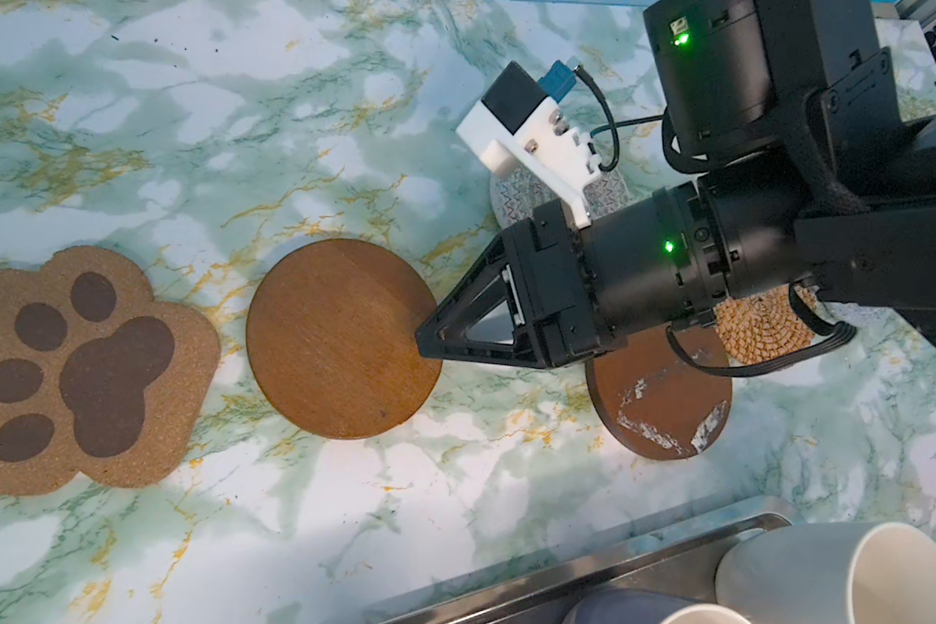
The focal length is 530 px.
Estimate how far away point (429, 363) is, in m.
0.311
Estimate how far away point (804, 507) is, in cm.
37.8
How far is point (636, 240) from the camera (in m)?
0.236
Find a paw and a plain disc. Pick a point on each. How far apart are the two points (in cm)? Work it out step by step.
Paw: at (64, 367), depth: about 25.7 cm
Plain disc: at (341, 339), depth: about 29.7 cm
Gap in the image plane: about 12.8 cm
Depth gap = 29.7 - 25.7 = 4.0 cm
Straight-line distance = sqrt(gap in the image plane^2 + depth gap^2) = sqrt(12.8^2 + 4.0^2) = 13.4 cm
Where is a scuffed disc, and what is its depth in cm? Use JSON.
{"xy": [659, 400], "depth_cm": 35.0}
